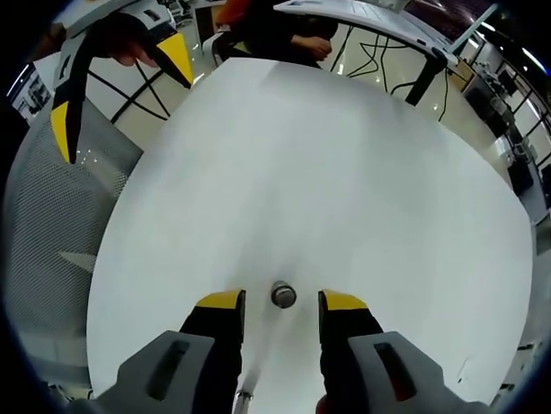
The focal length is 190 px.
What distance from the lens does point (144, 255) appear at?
0.529ft

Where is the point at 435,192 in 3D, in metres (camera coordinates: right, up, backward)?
(0.224, 0.022, -0.197)

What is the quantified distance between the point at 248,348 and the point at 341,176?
7.74 inches

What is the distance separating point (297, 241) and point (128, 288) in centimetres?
18.9

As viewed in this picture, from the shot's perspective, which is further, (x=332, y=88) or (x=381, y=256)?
(x=332, y=88)

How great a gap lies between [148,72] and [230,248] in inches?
94.85

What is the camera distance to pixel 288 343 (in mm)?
138

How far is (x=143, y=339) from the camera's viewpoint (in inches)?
5.01

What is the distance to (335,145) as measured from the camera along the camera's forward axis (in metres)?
0.213

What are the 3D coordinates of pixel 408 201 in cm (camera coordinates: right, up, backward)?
(16.1, 0.8, -19.1)

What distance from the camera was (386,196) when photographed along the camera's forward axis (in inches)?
7.53

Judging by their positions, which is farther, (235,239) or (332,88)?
(332,88)

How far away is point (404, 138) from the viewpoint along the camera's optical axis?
0.748 feet

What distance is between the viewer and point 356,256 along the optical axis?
0.551ft

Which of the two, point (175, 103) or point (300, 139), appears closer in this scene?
point (300, 139)

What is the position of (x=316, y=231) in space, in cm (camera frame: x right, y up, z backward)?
(3.9, -2.3, -17.6)

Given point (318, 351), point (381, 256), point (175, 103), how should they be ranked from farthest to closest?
point (175, 103)
point (381, 256)
point (318, 351)

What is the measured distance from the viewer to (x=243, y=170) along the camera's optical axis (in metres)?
0.197

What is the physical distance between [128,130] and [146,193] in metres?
1.729

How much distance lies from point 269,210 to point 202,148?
0.112 meters

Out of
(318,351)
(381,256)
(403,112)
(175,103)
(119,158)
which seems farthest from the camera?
(175,103)

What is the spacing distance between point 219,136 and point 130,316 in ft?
0.774

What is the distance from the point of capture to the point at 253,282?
6.22 inches
